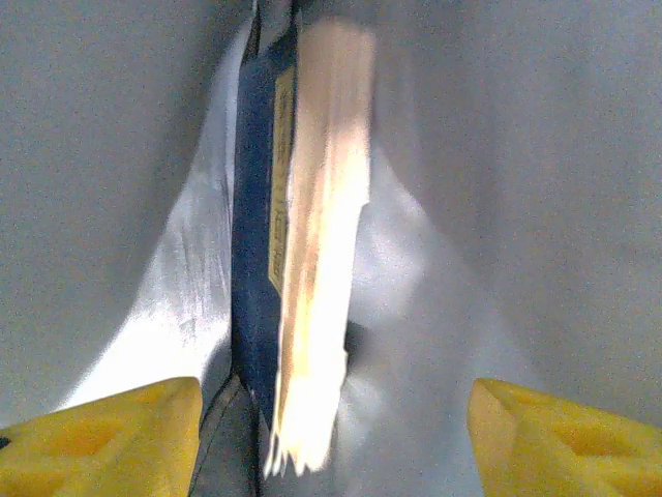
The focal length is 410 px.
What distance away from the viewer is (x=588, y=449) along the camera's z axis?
0.233 ft

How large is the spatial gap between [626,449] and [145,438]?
7.8cm

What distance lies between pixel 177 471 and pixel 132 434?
21mm

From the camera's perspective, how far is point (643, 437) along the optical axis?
0.07 metres

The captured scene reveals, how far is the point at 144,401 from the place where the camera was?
78 millimetres

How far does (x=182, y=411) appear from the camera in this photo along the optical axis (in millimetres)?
82

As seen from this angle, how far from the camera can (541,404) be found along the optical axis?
0.250 feet

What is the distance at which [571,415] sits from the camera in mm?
72

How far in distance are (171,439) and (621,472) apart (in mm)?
75

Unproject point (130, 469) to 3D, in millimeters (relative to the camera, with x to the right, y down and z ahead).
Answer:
(-32, 35, 63)

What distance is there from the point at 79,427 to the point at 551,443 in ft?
0.26

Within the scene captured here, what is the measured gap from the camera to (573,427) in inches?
2.79

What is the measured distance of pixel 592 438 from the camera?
0.07 meters

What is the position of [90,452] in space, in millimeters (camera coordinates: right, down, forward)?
(-44, 38, 73)
